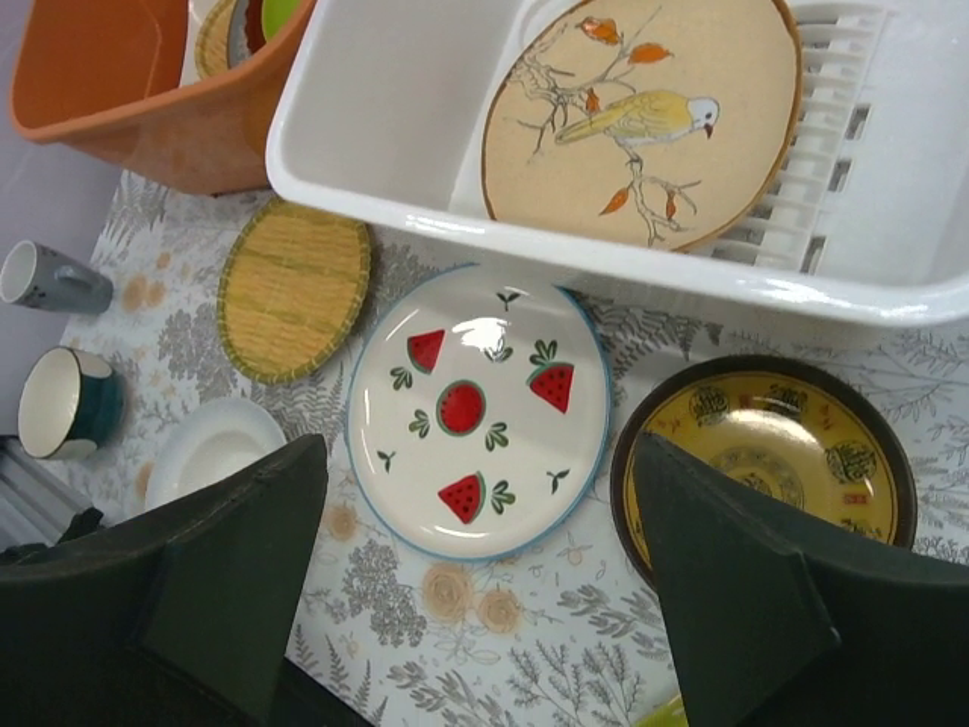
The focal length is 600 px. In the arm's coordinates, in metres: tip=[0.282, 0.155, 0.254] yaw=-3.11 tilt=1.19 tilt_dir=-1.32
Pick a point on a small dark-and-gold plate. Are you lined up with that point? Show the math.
Small dark-and-gold plate: at (775, 423)
Where the gripper would land if lowered vertically: (671, 493)
Error right in the image: about 0.059 m
Error up in the image: about 0.037 m
Image right, in the arm's axes = (cos(yaw), sin(yaw)) = (cos(-3.11), sin(-3.11)) = (-1.000, -0.032)
Image up, in the arm's axes = (-sin(yaw), cos(yaw)) = (0.032, -1.000)
Move = error right * image right + error up * image up = 0.059 * (-1.000, -0.032) + 0.037 * (0.032, -1.000) = (-0.058, -0.039) m
Goal = tip + move = (0.282, 0.155) + (-0.058, -0.039) = (0.224, 0.116) m
Length of the move = sqrt((-0.058)^2 + (-0.039)^2) = 0.070 m
Lined up (within 0.02 m)? 0.070 >= 0.02, so no
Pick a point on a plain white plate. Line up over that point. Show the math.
Plain white plate: at (227, 435)
Where the gripper would land if lowered vertically: (671, 493)
Error right in the image: about -0.360 m
Error up in the image: about 0.056 m
Image right, in the arm's axes = (cos(yaw), sin(yaw)) = (cos(-3.11), sin(-3.11)) = (-1.000, -0.032)
Image up, in the arm's axes = (-sin(yaw), cos(yaw)) = (0.032, -1.000)
Move = error right * image right + error up * image up = -0.360 * (-1.000, -0.032) + 0.056 * (0.032, -1.000) = (0.362, -0.044) m
Goal = tip + move = (0.282, 0.155) + (0.362, -0.044) = (0.644, 0.111) m
Length of the move = sqrt(0.362^2 + (-0.044)^2) = 0.365 m
Lined up already (within 0.02 m)? 0.365 >= 0.02, so no
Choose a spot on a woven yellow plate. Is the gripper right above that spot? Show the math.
Woven yellow plate: at (294, 280)
Where the gripper would land if lowered vertically: (671, 493)
Error right in the image: about -0.314 m
Error up in the image: about 0.195 m
Image right, in the arm's axes = (cos(yaw), sin(yaw)) = (cos(-3.11), sin(-3.11)) = (-1.000, -0.032)
Image up, in the arm's axes = (-sin(yaw), cos(yaw)) = (0.032, -1.000)
Move = error right * image right + error up * image up = -0.314 * (-1.000, -0.032) + 0.195 * (0.032, -1.000) = (0.320, -0.185) m
Goal = tip + move = (0.282, 0.155) + (0.320, -0.185) = (0.602, -0.030) m
Length of the move = sqrt(0.320^2 + (-0.185)^2) = 0.370 m
Lined up (within 0.02 m)? 0.370 >= 0.02, so no
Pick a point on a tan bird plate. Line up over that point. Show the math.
Tan bird plate: at (641, 127)
Where the gripper would land if lowered vertically: (671, 493)
Error right in the image: about 0.006 m (measured parallel to the ground, though from here the point appears left of the landing spot)
Error up in the image: about 0.220 m
Image right, in the arm's axes = (cos(yaw), sin(yaw)) = (cos(-3.11), sin(-3.11)) = (-1.000, -0.032)
Image up, in the arm's axes = (-sin(yaw), cos(yaw)) = (0.032, -1.000)
Move = error right * image right + error up * image up = 0.006 * (-1.000, -0.032) + 0.220 * (0.032, -1.000) = (0.001, -0.220) m
Goal = tip + move = (0.282, 0.155) + (0.001, -0.220) = (0.283, -0.065) m
Length of the move = sqrt(0.001^2 + (-0.220)^2) = 0.220 m
Lined up already (within 0.02 m)? 0.220 >= 0.02, so no
